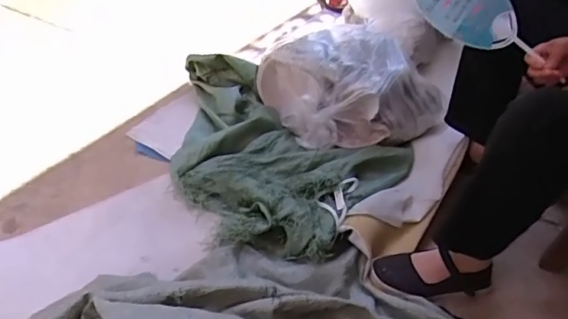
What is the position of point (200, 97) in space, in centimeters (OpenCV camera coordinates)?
(-22.7, -16.9, 138.0)

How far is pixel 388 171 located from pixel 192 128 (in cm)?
49.8

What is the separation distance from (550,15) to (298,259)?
0.992m

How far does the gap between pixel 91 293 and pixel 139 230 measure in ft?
0.823

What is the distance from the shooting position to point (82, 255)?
3.131 ft

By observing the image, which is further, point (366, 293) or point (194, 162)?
point (194, 162)

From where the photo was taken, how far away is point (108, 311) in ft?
2.337

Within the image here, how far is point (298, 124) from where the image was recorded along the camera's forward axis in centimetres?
127.1

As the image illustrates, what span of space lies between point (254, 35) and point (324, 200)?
949 mm

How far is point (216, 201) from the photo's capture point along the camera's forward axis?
1.085 m

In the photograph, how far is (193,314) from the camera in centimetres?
73.3

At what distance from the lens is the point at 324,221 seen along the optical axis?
0.976 meters

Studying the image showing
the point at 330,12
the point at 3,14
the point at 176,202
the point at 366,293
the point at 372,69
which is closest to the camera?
the point at 366,293

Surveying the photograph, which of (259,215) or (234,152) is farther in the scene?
(234,152)

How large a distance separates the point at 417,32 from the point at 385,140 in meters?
0.525

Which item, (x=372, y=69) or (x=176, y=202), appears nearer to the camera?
(x=176, y=202)

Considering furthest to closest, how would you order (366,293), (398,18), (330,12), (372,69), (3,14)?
1. (330,12)
2. (3,14)
3. (398,18)
4. (372,69)
5. (366,293)

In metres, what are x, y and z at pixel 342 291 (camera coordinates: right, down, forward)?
(0.105, 0.237, 0.914)

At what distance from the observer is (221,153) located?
45.34 inches

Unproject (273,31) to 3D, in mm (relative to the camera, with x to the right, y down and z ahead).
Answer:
(-37, -463, 1842)

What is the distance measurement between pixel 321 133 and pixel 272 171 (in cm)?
15.7

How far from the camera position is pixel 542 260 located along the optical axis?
1.097 m

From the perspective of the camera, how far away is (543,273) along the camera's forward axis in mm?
1086
